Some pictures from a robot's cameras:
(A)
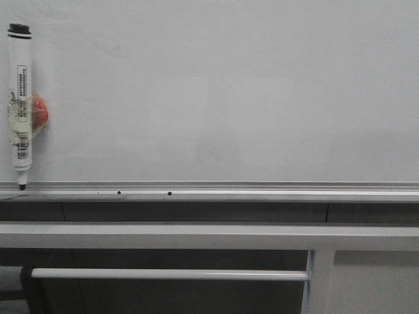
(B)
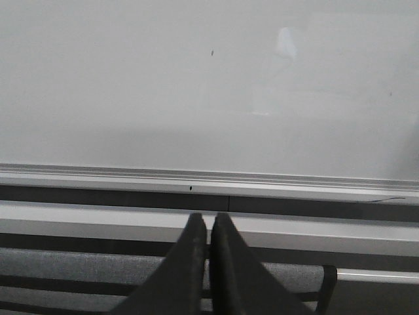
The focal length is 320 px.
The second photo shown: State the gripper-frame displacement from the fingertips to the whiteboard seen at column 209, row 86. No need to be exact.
Right by 0 cm, up by 4 cm and forward by 8 cm

